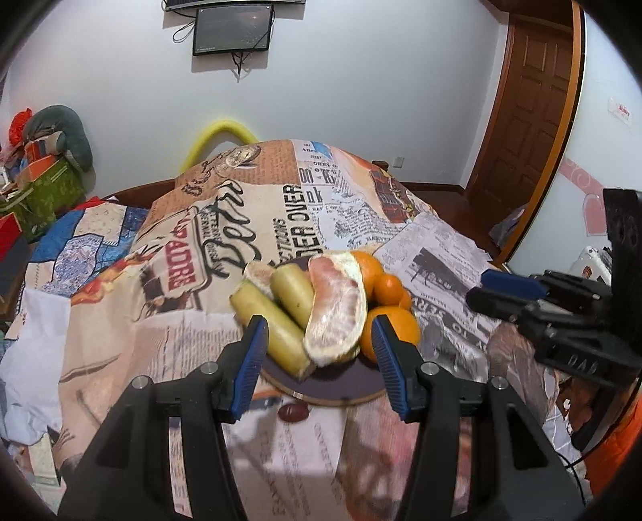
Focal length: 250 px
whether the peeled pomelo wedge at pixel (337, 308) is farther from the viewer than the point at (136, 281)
no
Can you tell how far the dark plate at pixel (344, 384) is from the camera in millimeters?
213 millimeters
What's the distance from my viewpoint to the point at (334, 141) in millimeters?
1489 millimeters
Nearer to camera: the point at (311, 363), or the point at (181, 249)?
the point at (311, 363)
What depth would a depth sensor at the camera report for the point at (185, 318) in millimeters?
229 millimeters
